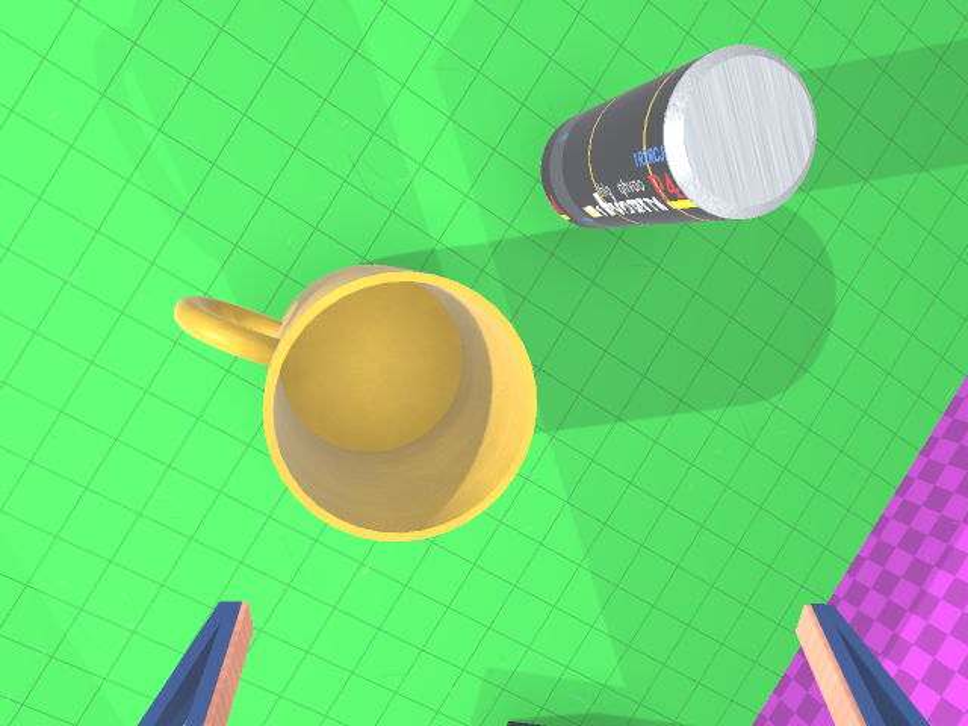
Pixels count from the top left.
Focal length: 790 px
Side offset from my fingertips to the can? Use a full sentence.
The left/right gap between the gripper fingers and the can measures 5.6 centimetres to the right.

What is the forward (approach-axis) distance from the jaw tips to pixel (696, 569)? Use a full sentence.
The approach-axis offset between the TCP and pixel (696, 569) is 20.8 centimetres.

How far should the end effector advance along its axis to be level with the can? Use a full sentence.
To be level with the can, the gripper must still advance 15.1 centimetres.

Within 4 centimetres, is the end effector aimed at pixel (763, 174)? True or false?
false

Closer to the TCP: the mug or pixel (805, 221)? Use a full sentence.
When the mug and pixel (805, 221) are compared by distance to the fingertips, the closer is the mug.

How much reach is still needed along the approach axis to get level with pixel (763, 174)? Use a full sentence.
In the gripper's forward direction, the gap from the tips to pixel (763, 174) measures 15.3 centimetres.

